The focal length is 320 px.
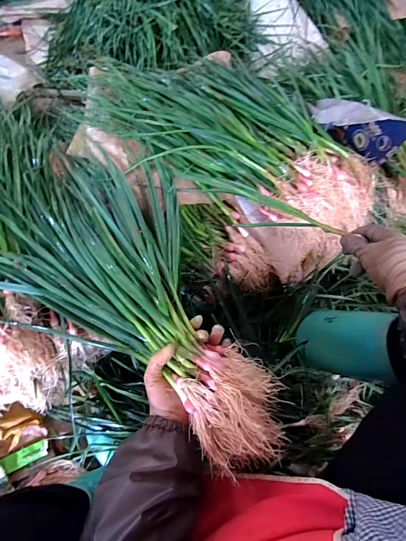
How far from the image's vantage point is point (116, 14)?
41.82 inches

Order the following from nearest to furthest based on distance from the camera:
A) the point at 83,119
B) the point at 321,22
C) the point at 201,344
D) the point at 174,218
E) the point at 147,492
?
the point at 147,492 → the point at 201,344 → the point at 174,218 → the point at 83,119 → the point at 321,22

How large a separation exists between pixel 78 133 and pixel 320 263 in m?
0.637

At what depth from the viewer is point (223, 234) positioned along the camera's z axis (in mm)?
646

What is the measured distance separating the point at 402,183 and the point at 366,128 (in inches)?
6.51

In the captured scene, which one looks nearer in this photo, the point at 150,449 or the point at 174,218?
the point at 150,449

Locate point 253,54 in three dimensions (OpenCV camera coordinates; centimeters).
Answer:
(19.3, -81.7, 120.1)

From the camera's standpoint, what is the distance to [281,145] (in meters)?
0.654

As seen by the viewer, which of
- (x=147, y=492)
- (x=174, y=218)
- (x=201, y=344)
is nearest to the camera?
(x=147, y=492)

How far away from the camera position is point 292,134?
66.3 cm

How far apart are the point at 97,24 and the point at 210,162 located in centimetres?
89.7

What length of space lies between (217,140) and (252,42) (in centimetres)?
85.3

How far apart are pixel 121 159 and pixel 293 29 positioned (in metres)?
0.959

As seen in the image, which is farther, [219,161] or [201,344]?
[219,161]

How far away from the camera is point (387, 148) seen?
2.066 feet

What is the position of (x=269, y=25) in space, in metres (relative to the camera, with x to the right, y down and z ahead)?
(0.252, -0.934, 1.213)

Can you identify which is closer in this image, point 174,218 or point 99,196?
point 174,218

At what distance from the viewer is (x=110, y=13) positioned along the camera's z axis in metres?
1.077

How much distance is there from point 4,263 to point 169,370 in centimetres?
35.5

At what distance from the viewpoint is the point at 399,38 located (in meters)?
1.291

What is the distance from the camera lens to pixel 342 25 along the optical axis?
1138 mm

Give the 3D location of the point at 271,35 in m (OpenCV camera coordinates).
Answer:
(0.258, -0.885, 1.197)

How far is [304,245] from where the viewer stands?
631 mm
